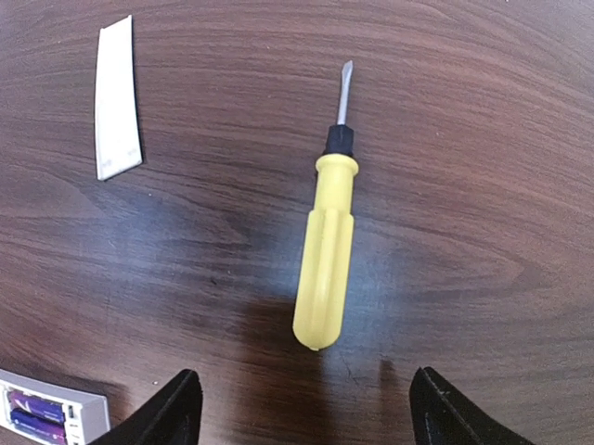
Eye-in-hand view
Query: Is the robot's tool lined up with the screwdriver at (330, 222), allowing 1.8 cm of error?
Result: No
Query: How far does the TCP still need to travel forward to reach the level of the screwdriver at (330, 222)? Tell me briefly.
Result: 5 cm along the approach axis.
